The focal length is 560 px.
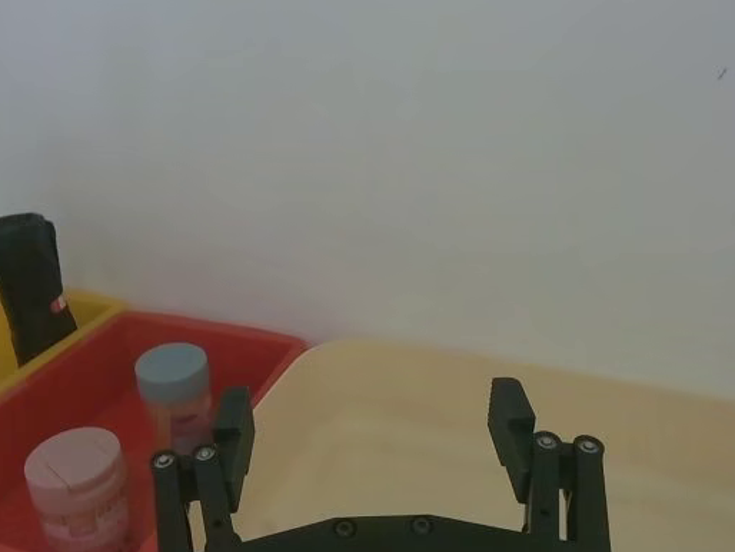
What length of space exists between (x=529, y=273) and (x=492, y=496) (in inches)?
6.21

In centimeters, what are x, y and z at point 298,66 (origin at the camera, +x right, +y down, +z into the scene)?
(-4.7, -14.2, 38.3)

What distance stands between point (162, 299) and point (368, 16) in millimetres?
301

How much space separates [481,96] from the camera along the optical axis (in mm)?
349

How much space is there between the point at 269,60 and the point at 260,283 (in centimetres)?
17.6

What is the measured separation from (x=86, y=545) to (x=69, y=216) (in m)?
0.31

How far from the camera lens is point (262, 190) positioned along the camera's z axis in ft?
1.43

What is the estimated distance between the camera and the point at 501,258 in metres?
0.39

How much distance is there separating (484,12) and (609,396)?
0.866ft

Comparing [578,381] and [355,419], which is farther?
[355,419]

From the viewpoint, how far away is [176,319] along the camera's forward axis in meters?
0.47

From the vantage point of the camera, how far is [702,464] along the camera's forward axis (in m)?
0.38

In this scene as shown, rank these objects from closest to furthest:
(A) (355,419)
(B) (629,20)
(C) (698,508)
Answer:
(B) (629,20) < (C) (698,508) < (A) (355,419)

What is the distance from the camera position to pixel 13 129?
1.585ft

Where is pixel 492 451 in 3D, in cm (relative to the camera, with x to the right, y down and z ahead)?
(9.5, 13.3, 42.5)

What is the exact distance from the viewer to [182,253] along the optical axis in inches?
18.87

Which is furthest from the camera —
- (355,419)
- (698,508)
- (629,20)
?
(355,419)

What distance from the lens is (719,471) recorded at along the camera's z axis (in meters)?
0.38

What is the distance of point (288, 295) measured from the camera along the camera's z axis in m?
0.46

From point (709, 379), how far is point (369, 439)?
24.0cm

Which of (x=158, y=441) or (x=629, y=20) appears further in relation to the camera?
(x=158, y=441)

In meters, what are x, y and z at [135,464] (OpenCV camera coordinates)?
(-0.173, 0.140, 0.407)

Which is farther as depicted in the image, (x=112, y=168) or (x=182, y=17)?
(x=112, y=168)
